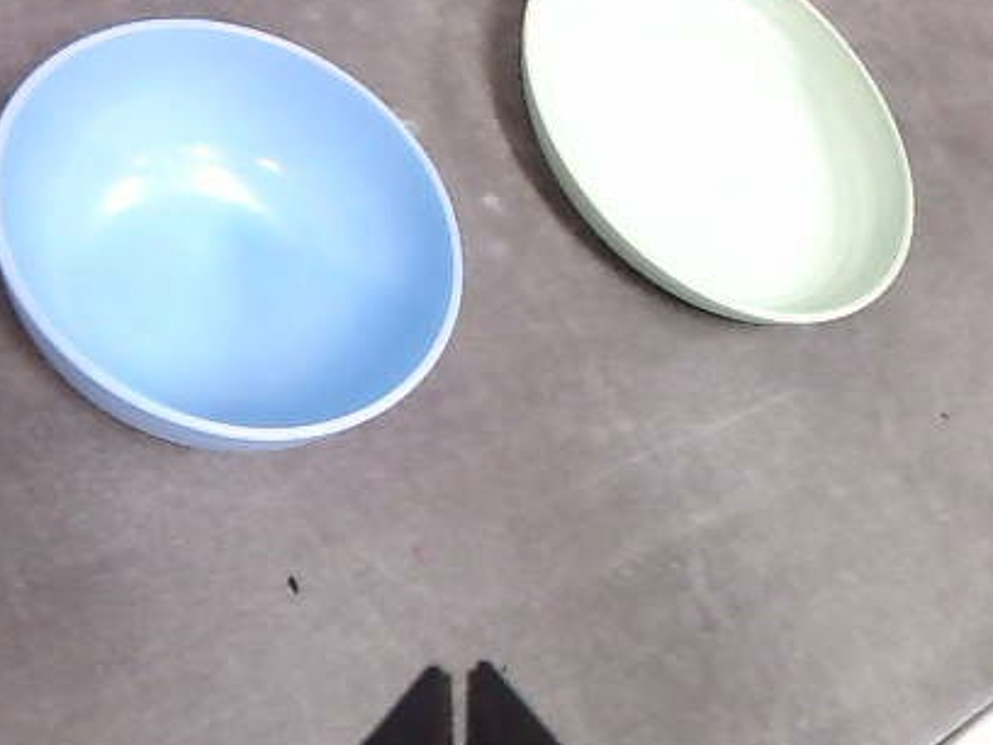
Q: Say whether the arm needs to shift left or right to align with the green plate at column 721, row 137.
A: right
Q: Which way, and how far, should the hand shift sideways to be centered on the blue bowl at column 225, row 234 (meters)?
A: left 0.08 m
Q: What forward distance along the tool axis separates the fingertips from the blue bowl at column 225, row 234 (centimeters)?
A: around 26 cm
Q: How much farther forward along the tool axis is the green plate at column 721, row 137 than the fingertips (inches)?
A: around 16 in
